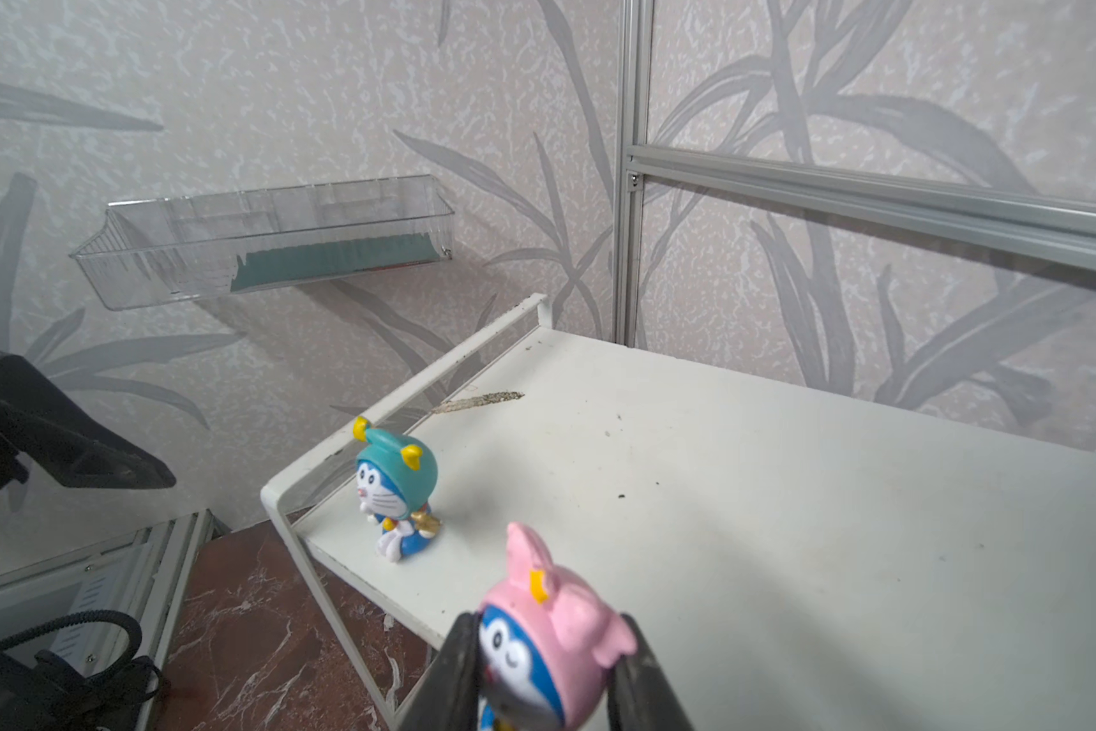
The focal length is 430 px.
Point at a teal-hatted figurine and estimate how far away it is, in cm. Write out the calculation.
Position in the image: (399, 469)
Edges: (358, 491), (435, 484)
Size in the image = sqrt((435 - 358)^2 + (491 - 484)^2) = 77 px
Real size: about 2.6 cm
Depth = focal length * real size / size in the image = 430 * 2.6 / 77 = 14.5 cm
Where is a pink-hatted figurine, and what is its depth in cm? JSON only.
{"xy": [552, 634], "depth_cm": 7.4}
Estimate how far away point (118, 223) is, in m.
0.472
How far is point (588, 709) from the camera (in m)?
0.073
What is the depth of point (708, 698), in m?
0.120
